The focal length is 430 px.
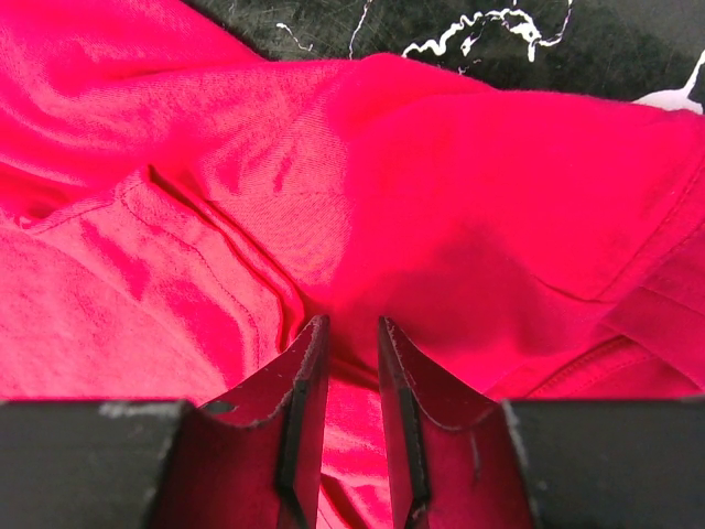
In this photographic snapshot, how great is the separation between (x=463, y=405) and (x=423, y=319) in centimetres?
6.5

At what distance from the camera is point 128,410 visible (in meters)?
0.034

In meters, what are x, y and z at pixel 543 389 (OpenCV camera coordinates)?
(0.065, 0.042, 0.149)

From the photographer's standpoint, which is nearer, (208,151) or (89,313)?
(208,151)

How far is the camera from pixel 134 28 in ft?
0.446

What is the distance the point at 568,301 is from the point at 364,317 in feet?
0.210

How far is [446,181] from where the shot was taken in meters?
0.118

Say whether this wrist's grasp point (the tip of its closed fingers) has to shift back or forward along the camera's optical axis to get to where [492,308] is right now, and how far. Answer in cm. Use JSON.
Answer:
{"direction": "back", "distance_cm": 2.1}

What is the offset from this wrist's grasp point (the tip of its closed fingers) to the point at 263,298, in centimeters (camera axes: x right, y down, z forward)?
(-3.2, -0.9, 0.9)

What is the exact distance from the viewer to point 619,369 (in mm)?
139

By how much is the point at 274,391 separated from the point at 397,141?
7.3cm

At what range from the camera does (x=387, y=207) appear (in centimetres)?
12.7

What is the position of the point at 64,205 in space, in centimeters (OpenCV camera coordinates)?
(-11.3, -2.5, 16.5)

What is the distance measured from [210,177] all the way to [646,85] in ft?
0.437

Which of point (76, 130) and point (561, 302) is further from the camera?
point (76, 130)

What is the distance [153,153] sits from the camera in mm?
152

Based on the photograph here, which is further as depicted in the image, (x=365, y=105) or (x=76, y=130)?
(x=76, y=130)

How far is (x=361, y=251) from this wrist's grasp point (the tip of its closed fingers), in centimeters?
2.8

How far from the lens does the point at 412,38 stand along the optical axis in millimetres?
125

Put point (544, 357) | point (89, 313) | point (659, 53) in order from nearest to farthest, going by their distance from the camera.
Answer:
point (659, 53) < point (544, 357) < point (89, 313)

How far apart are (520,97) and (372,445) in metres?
0.121

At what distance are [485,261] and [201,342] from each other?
4.51 inches

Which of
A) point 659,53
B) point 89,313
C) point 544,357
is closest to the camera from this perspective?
point 659,53

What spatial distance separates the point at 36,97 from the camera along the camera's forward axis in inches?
6.02

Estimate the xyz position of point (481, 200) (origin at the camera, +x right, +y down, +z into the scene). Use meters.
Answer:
(0.034, -0.019, 0.117)

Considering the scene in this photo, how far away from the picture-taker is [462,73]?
12.5cm

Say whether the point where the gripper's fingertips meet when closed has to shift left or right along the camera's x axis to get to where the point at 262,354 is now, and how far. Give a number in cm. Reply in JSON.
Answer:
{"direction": "left", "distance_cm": 3.5}
